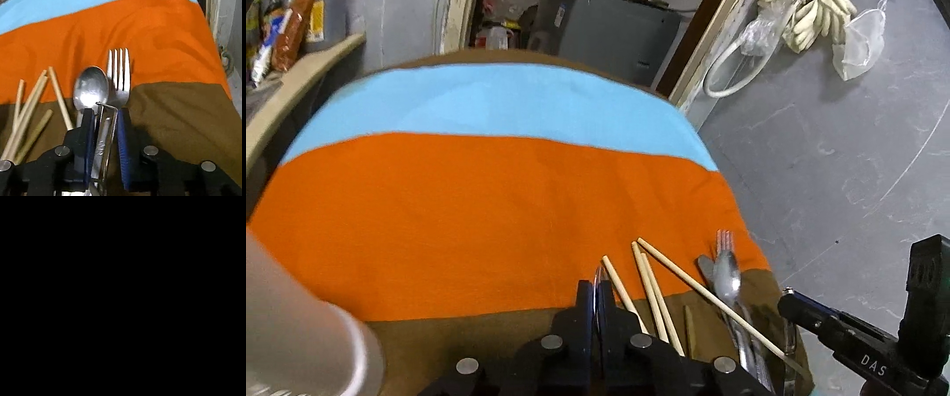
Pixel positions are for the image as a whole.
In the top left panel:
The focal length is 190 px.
* **farther one between the metal peeler at column 105, row 135 and the spot at pixel column 73, row 139:** metal peeler at column 105, row 135
* **camera range to the fork at column 119, row 73 (cm):** 18.7
* **straight-line distance the striped cloth at column 101, row 23 to the metal peeler at column 105, row 135 (cm):** 15.2
